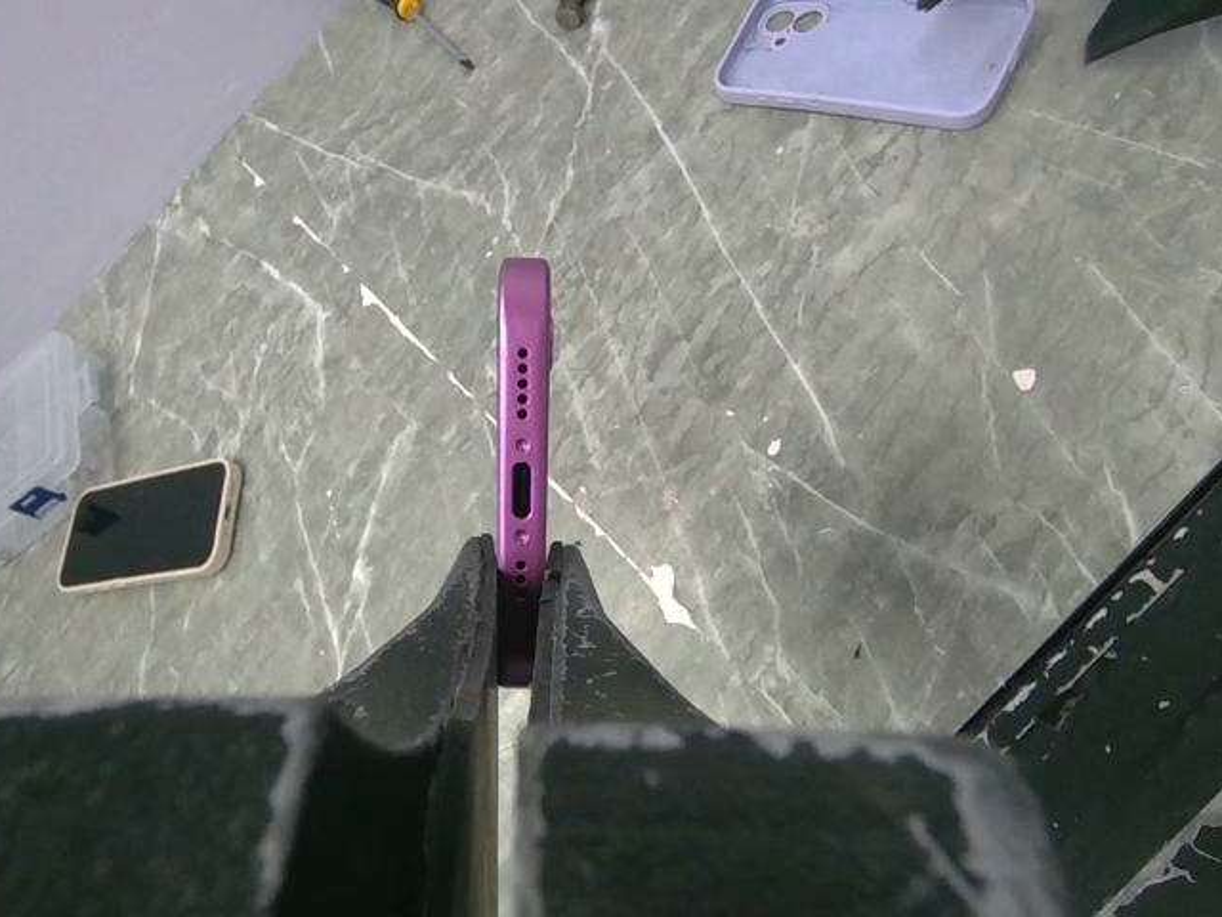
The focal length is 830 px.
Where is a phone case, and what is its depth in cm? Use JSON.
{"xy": [865, 58], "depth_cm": 43.2}
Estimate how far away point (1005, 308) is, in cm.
35.6
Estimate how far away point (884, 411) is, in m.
0.362
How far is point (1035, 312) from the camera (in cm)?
35.0
